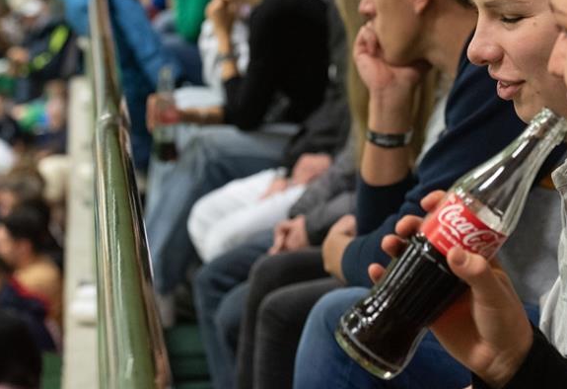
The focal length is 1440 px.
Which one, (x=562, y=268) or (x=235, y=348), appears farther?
(x=235, y=348)

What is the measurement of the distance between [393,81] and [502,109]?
323 millimetres

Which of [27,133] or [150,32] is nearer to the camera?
[150,32]

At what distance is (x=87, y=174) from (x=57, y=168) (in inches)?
78.5

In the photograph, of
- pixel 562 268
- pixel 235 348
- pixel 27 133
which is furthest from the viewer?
pixel 27 133

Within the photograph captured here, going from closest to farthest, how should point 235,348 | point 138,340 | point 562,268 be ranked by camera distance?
point 138,340 < point 562,268 < point 235,348

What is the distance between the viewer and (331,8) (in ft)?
11.4

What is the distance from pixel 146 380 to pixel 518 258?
88 centimetres

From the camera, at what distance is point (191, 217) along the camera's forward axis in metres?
3.45

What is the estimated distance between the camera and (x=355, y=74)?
253cm

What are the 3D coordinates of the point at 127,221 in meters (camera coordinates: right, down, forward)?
(-0.17, 0.03, 1.55)

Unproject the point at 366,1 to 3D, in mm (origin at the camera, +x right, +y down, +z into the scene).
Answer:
(127, -296, 2199)

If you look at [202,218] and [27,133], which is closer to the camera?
[202,218]

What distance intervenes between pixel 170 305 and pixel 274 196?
0.58 meters

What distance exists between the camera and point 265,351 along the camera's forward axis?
2368 mm

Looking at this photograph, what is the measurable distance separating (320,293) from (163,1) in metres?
4.65

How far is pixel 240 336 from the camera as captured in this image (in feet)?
8.73

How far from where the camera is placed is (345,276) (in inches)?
85.4

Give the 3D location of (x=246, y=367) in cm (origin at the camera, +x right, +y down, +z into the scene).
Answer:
(-7, 31, 258)

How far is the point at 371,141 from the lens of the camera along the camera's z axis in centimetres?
227

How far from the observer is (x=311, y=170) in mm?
3191

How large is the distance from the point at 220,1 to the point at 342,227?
1625mm

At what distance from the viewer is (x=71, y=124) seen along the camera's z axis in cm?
683
